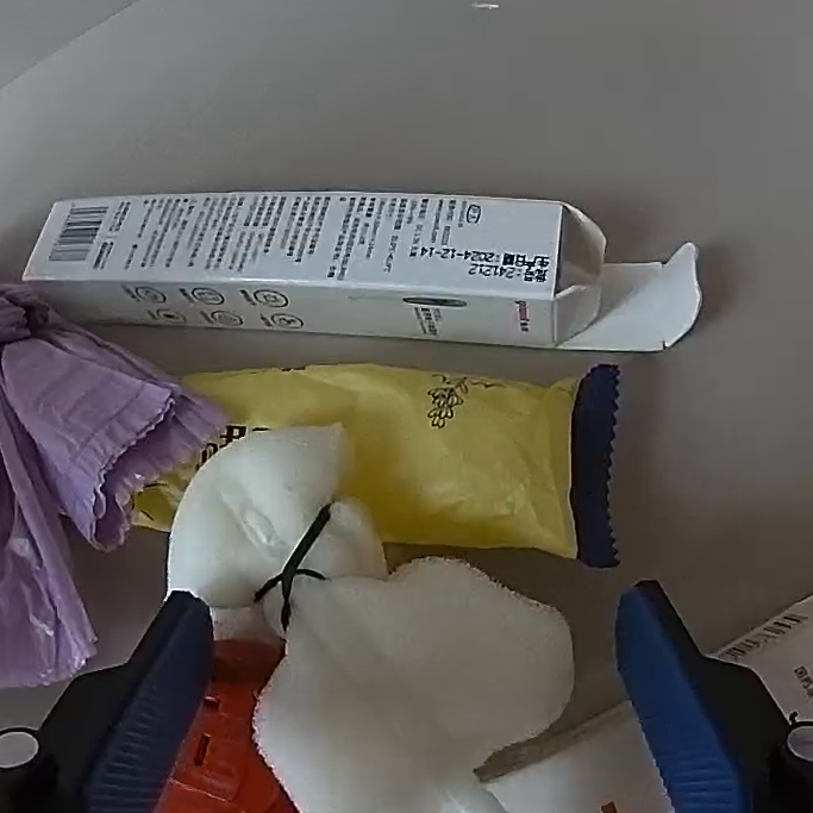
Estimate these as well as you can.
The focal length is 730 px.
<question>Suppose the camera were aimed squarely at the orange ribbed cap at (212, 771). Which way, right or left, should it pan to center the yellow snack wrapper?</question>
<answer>right</answer>
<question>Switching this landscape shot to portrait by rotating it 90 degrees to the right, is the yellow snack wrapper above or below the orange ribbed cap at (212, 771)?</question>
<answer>below</answer>
